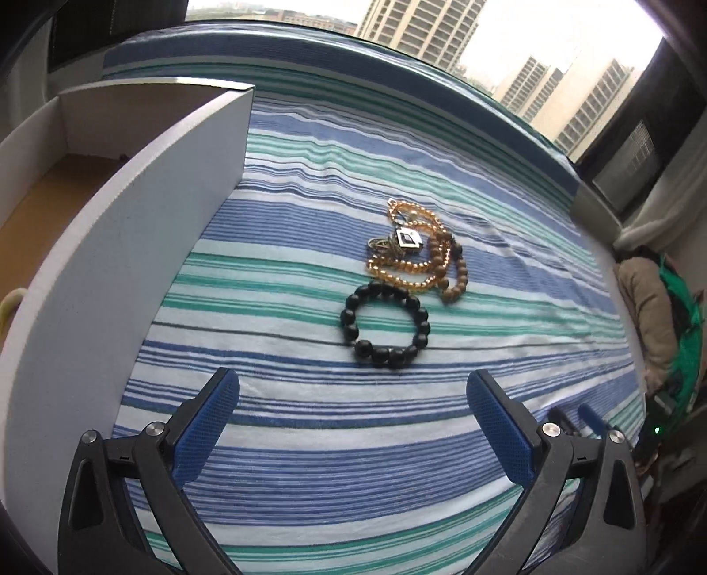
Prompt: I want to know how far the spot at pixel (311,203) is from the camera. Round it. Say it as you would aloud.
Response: Twenty-five centimetres

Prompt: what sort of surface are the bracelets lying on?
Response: a striped blue, green and white cloth

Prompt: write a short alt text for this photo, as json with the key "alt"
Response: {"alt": "a two-fingered gripper reaching toward beaded jewellery by a window"}

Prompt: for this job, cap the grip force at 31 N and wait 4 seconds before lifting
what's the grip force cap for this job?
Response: 31 N

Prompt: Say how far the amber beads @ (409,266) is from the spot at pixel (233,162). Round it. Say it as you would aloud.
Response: Nineteen centimetres

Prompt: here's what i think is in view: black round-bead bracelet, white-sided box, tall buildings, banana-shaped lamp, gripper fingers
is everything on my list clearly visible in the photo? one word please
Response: no

